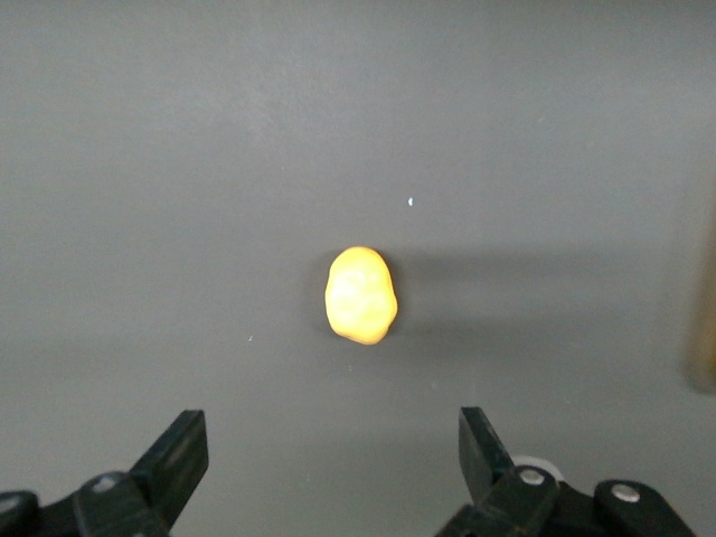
[request] To grasp the potato, what opening width is needed?
[reply] Around 7.0 centimeters across.
